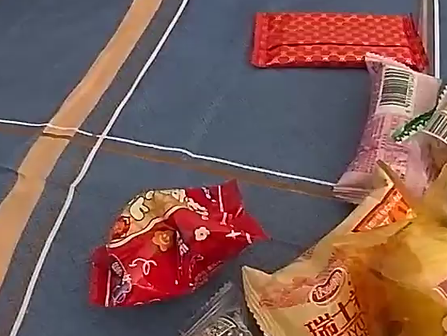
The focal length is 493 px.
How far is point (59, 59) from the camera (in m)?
0.35
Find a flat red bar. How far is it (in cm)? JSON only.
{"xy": [337, 40], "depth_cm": 31.4}
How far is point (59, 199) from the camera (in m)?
0.28
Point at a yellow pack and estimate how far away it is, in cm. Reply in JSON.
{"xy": [441, 312], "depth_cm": 16.0}
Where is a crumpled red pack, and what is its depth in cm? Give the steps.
Position in the image: (169, 252)
Opposite edges: (91, 261), (256, 220)
Apparent size = sqrt((256 - 91)^2 + (261 - 220)^2) = 170 px
True size ≈ 7.9 cm
Distance from the camera = focal length * true size / apparent size = 493 * 7.9 / 170 = 22.9 cm
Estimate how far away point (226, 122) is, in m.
0.30
